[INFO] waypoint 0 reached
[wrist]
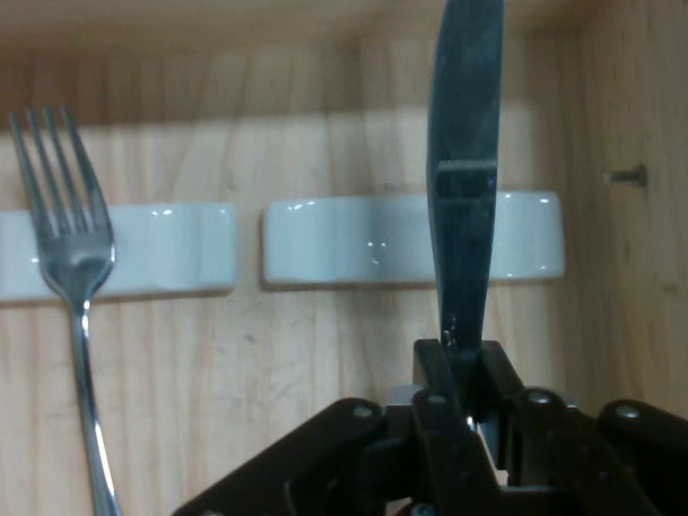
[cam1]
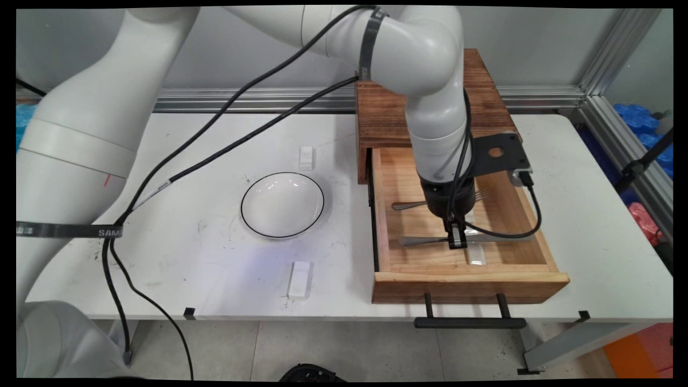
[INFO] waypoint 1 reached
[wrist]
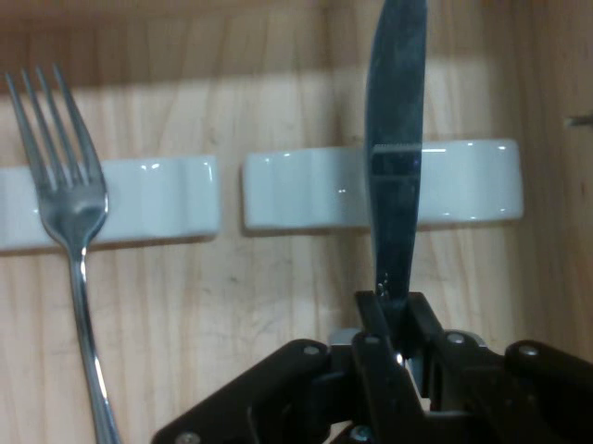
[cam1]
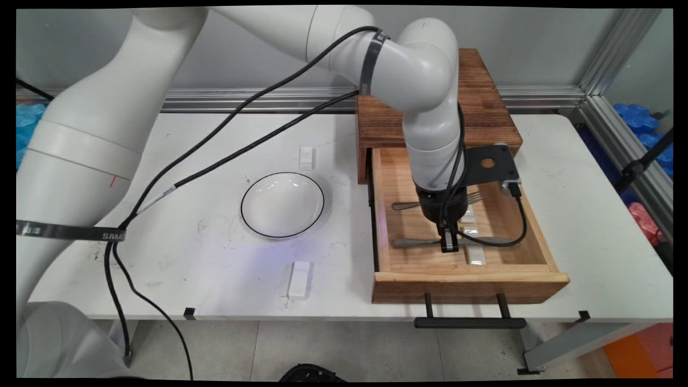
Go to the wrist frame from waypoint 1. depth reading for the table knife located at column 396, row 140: 16.8 cm
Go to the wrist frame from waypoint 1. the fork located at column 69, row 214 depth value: 21.8 cm
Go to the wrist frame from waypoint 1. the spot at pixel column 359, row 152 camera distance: 22.5 cm
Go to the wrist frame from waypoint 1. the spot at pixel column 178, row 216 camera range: 22.2 cm
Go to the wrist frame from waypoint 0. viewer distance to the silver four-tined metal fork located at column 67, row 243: 24.3 cm
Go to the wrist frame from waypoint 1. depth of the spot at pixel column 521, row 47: 23.0 cm
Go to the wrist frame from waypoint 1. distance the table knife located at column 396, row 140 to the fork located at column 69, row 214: 13.0 cm
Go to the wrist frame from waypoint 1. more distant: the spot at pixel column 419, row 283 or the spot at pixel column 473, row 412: the spot at pixel column 419, row 283
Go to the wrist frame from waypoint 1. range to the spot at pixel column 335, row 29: 23.0 cm
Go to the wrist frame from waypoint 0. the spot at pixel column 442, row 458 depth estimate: 11.2 cm
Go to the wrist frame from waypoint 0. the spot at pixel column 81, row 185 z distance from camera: 24.6 cm
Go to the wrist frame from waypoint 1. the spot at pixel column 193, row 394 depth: 22.4 cm
